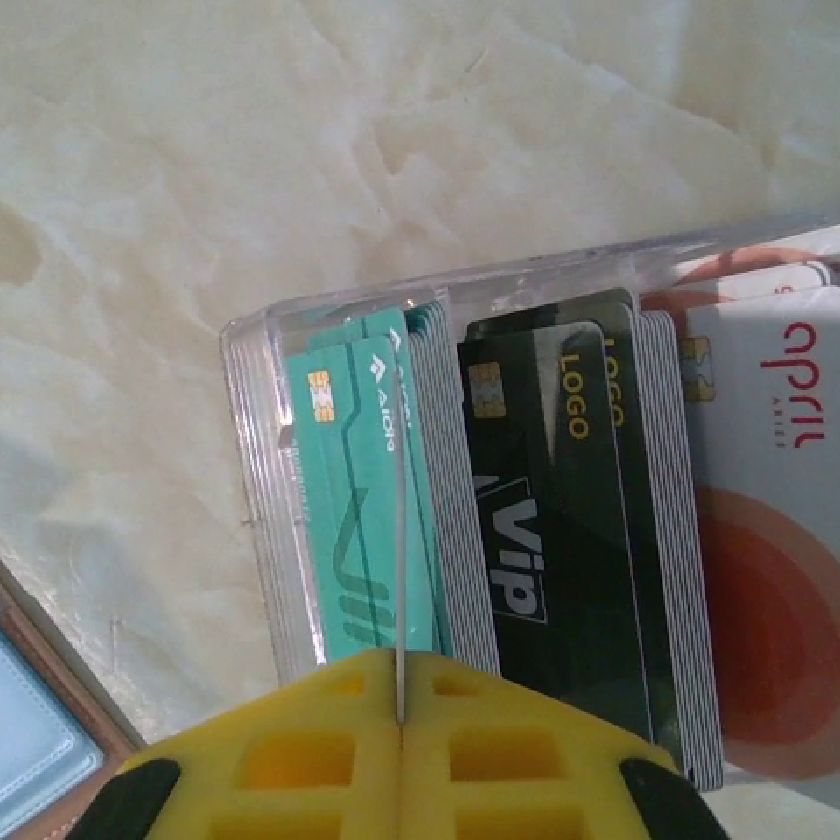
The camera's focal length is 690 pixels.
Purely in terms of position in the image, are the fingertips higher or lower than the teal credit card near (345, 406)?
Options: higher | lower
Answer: lower
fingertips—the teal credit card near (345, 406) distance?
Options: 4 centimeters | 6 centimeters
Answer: 6 centimeters
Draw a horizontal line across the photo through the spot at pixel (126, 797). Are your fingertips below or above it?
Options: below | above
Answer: above
